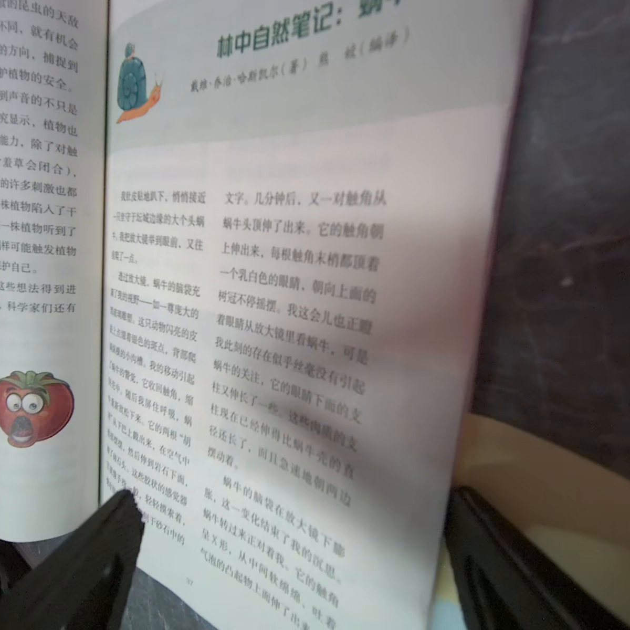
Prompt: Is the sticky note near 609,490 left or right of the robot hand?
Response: right

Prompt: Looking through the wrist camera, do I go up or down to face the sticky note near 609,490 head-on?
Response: up

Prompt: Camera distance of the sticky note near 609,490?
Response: 7.8 cm

